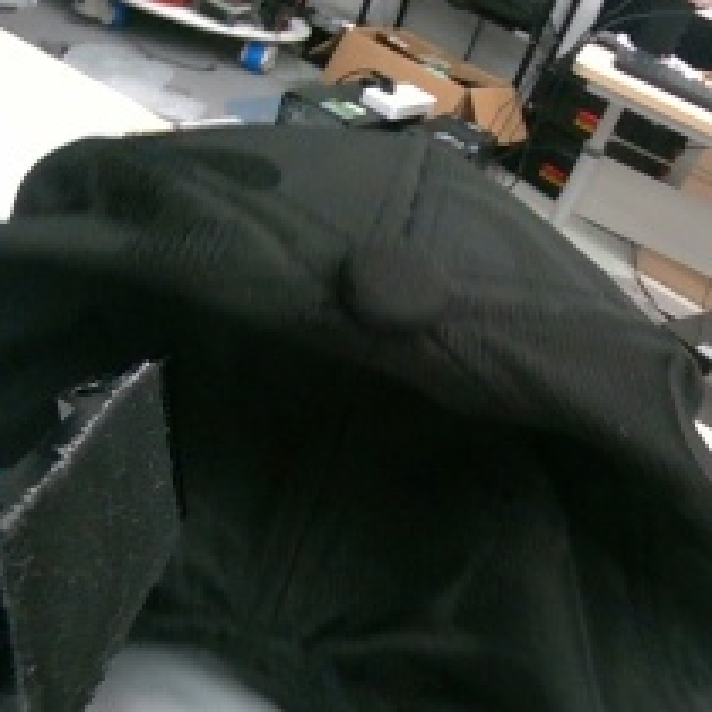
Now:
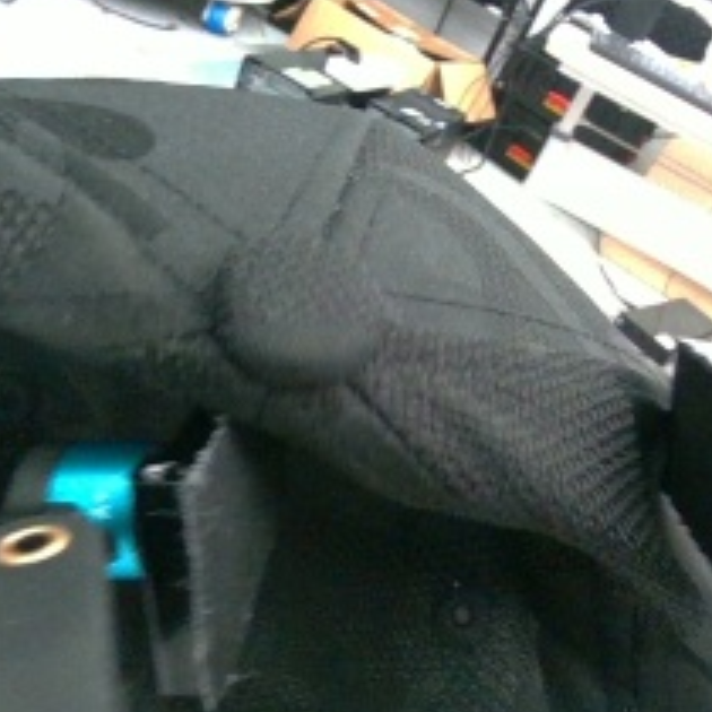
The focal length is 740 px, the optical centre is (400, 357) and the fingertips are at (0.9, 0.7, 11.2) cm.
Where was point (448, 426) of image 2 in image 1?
[494, 359]
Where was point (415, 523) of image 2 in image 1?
[469, 440]
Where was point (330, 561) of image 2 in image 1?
[405, 471]
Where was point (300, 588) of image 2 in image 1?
[385, 492]
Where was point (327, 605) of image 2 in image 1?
[406, 502]
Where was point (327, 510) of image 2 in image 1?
[410, 431]
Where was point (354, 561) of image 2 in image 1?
[423, 471]
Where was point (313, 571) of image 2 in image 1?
[396, 479]
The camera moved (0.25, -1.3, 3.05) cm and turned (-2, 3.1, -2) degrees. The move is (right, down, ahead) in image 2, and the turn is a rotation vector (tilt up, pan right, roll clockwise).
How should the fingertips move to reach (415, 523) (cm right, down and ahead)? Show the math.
Same point in image 1: (469, 440)
Lens distortion: small
Corrected for the turn = (469, 440) rotated by (2, -3.1, 2) degrees = (426, 415)
Disparity in y = 415 - 523 = -108 px
Pixels from centre = 415 - 357 = 58 px
Depth = (focal length * move down - pixels from centre * move ahead) / disparity = (740 * (-1.3) - 58 * 3.05) / (-108) = (-962 - 176.9) / (-108) = -1138.9 / (-108) = 10.5 cm
Right of the camera = (x - centre x) * depth / focal length = (415 - 400) * 10.5 / 740 = 0.2 cm
Down from the camera = (y - centre y) * depth / focal length = (523 - 357) * 10.5 / 740 = 2.4 cm
Offset = (right, down, depth) - fingertips = (0.2, 2.4, 10.5) - (0.9, 0.7, 11.2) = (-0.7, 1.7, -0.7) cm
Between the fingers? maybe
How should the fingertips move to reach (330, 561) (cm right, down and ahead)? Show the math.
Same point in image 1: (405, 471)
Lens distortion: small
Corrected for the turn = (405, 471) rotated by (2, -3.1, 2) degrees = (361, 444)
Disparity in y = 444 - 561 = -117 px
Pixels from centre = 444 - 357 = 87 px
Depth = (focal length * move down - pixels from centre * move ahead) / disparity = (740 * (-1.3) - 87 * 3.05) / (-117) = (-962 - 265.35) / (-117) = -1227.35 / (-117) = 10.5 cm
Right of the camera = (x - centre x) * depth / focal length = (330 - 400) * 10.5 / 740 = -1.0 cm
Down from the camera = (y - centre y) * depth / focal length = (561 - 357) * 10.5 / 740 = 2.9 cm
Offset = (right, down, depth) - fingertips = (-1.0, 2.9, 10.5) - (0.9, 0.7, 11.2) = (-1.9, 2.2, -0.7) cm
Between the fingers? no
